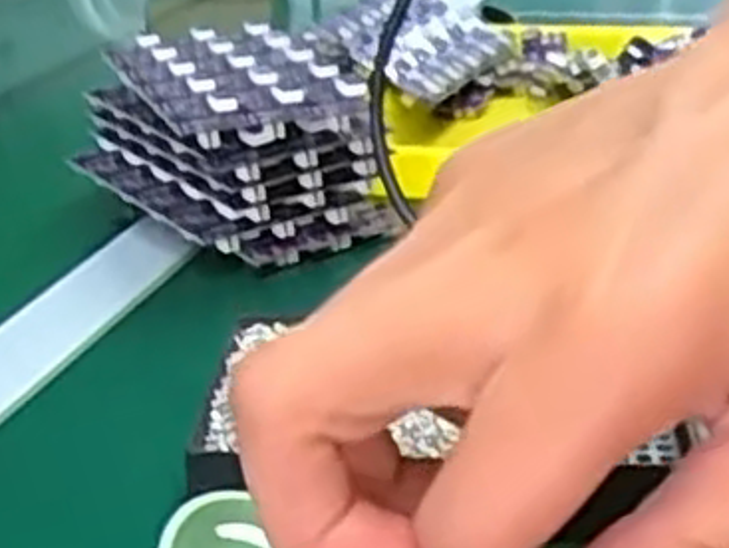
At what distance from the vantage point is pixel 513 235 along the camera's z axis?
8.65 inches

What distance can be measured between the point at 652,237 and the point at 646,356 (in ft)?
0.069

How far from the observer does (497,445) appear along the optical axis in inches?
8.19

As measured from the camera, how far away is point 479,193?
232mm

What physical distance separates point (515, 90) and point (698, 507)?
0.519 metres

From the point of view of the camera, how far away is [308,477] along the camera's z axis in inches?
8.33

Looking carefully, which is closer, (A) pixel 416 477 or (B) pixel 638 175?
(B) pixel 638 175

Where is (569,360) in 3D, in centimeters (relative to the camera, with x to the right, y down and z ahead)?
(3.1, 1.4, 20.2)

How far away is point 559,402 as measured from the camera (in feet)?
0.665

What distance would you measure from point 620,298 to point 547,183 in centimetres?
3.6

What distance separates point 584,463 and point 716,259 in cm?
3.7

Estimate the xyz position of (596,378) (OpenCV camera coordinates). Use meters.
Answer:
(0.035, 0.016, 0.200)

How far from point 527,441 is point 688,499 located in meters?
0.035

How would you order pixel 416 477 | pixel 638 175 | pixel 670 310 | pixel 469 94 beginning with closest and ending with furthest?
1. pixel 670 310
2. pixel 638 175
3. pixel 416 477
4. pixel 469 94

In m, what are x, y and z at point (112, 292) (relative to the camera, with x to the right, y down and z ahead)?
(-0.100, 0.007, 0.505)

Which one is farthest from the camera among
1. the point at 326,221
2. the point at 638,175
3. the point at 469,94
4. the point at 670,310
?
the point at 469,94

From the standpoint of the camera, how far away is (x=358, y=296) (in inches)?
8.62

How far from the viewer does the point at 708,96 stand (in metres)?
0.233

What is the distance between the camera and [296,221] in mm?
518

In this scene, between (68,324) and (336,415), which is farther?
(68,324)

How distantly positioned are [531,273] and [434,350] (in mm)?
20

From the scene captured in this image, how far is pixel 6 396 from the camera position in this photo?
433 mm

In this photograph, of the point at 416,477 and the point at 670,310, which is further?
the point at 416,477
